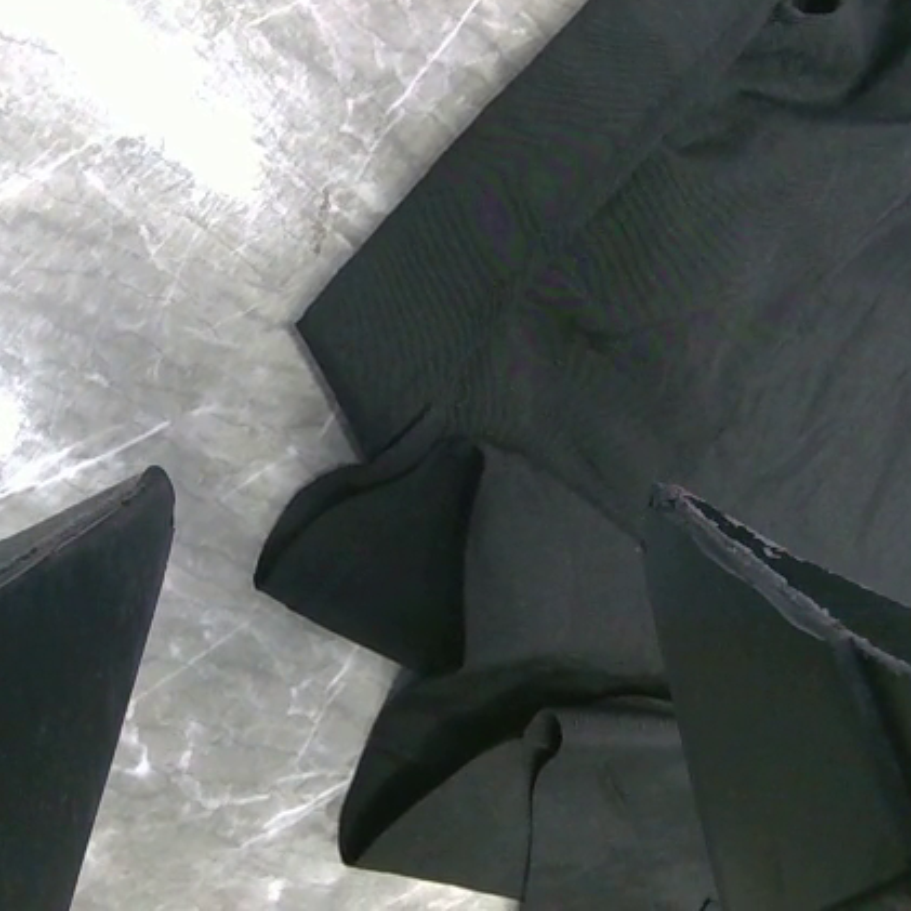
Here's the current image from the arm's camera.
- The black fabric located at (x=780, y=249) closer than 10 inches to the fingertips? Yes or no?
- yes
